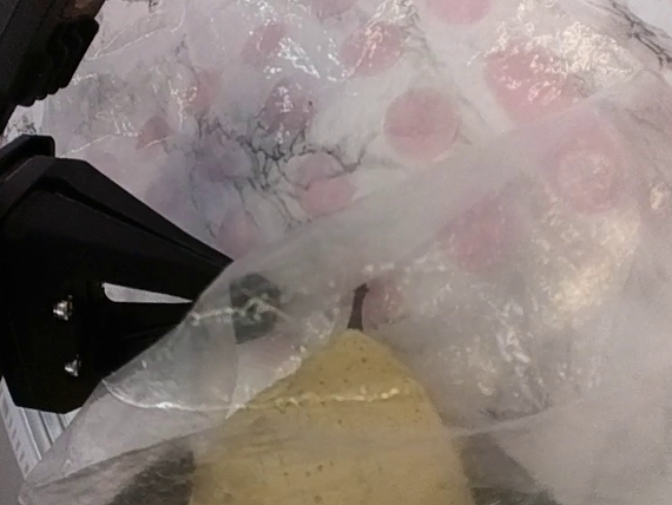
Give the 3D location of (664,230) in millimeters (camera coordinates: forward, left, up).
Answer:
(94, -98, 7)

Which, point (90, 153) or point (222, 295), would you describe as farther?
point (90, 153)

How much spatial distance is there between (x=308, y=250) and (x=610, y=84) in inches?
4.73

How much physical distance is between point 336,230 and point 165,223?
5.8 cm

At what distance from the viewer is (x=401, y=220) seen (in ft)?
0.431

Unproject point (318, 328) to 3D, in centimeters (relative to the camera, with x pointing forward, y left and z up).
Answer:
(13.3, 0.6, -2.5)

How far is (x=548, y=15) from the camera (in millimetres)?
116

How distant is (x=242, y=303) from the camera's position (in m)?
0.117

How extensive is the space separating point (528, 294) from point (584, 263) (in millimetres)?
19

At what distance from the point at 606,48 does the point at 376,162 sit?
9.3 cm

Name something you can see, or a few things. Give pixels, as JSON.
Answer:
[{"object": "pear", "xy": [329, 448]}]

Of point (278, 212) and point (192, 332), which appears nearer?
point (192, 332)

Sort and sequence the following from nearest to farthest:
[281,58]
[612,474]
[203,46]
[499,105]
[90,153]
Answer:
1. [612,474]
2. [499,105]
3. [281,58]
4. [203,46]
5. [90,153]

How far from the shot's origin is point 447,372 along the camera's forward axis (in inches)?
4.64

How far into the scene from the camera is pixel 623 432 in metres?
0.091

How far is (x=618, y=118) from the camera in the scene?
10.3 centimetres

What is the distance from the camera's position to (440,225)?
0.126 metres

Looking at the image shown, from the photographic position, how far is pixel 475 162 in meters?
0.123
